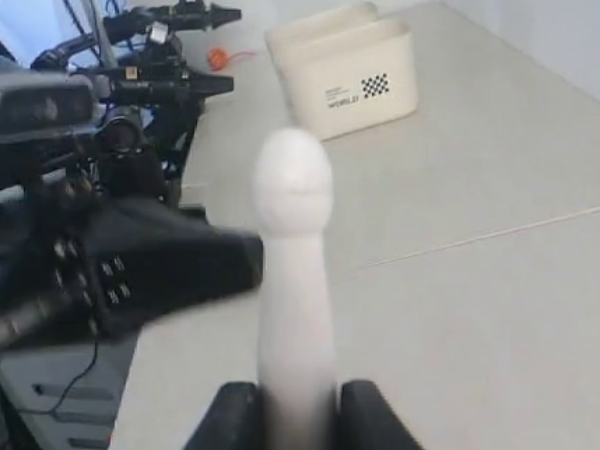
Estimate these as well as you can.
Determine whether the point at x=527, y=139 is positioned farther from the camera than the small checkerboard marker at x=374, y=84. (yes/no)
No
Determine whether the point at x=588, y=266 is positioned farther from the camera than the cream box at x=346, y=67. (yes/no)
No
Determine whether the point at x=213, y=46 is positioned farther from the camera than the point at x=368, y=171. (yes/no)
Yes
Determine whether the point at x=513, y=134 is positioned farther from the camera than the point at x=504, y=90. (yes/no)
No
Give me the depth of the point at x=494, y=104. Reply in plain English.
Approximately 1.170 m.
In the actual world, the point at x=368, y=171 is how far from the point at x=504, y=90? Reply in plain English.
It's about 0.331 m.
Tell me how far it is between the small checkerboard marker at x=374, y=84 and the point at x=588, y=266. Reply in plain English.
My estimate is 0.594 m.
